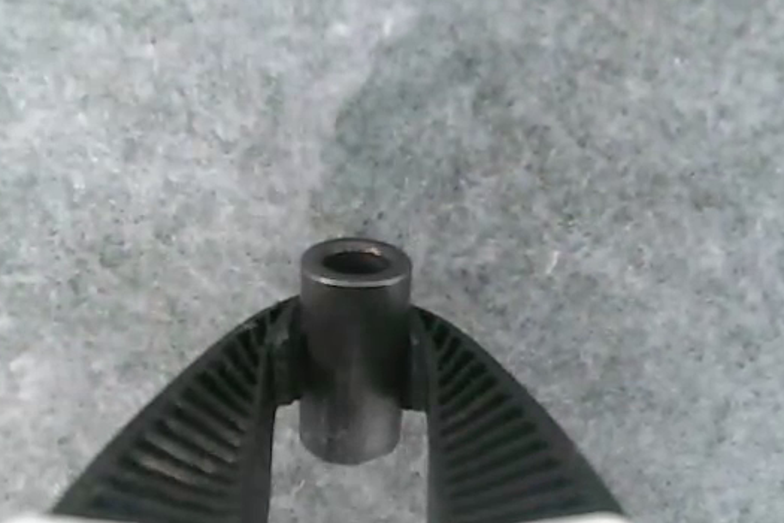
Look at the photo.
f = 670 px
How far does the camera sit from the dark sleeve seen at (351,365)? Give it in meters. It's roughly 0.112m from the lens.
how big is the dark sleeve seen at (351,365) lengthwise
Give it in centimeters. Looks like 3.9cm.
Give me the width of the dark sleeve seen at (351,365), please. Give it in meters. Around 0.019m, I'd say.
